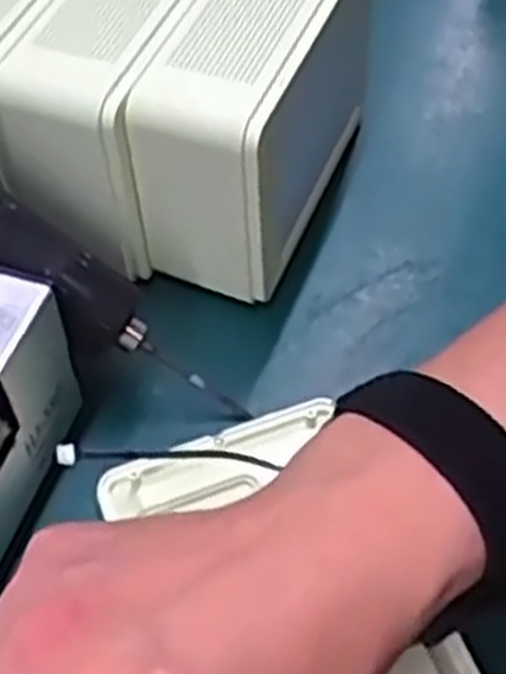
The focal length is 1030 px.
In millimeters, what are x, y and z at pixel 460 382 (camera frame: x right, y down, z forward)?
(56, 12, 279)

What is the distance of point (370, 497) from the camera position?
261mm

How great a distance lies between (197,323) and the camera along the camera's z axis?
42.7cm

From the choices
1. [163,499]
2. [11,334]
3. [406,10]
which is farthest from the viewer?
[406,10]

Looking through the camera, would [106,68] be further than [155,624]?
Yes

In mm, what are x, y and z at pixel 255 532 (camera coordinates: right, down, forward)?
(1, 48, 256)

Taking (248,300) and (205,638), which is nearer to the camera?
(205,638)

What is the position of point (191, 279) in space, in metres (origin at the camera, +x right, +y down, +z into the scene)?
(-0.027, -0.025, 0.445)

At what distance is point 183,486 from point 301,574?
0.139m

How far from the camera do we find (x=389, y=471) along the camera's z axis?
265 mm

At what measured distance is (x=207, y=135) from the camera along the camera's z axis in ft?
1.214

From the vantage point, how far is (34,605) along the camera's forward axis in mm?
237

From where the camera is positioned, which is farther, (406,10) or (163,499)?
(406,10)

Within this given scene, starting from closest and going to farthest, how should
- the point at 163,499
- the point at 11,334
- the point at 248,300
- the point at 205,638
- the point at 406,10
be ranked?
the point at 205,638
the point at 11,334
the point at 163,499
the point at 248,300
the point at 406,10

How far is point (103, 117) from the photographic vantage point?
0.375 m

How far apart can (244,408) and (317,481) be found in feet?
0.481

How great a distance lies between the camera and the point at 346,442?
280 mm

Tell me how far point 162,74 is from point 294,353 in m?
0.128

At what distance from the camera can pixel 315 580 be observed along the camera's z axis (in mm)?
246

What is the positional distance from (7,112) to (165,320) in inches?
4.03

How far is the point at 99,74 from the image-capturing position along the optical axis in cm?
38.3

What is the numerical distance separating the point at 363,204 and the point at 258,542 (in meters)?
0.257

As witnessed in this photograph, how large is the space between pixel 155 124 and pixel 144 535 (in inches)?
6.85
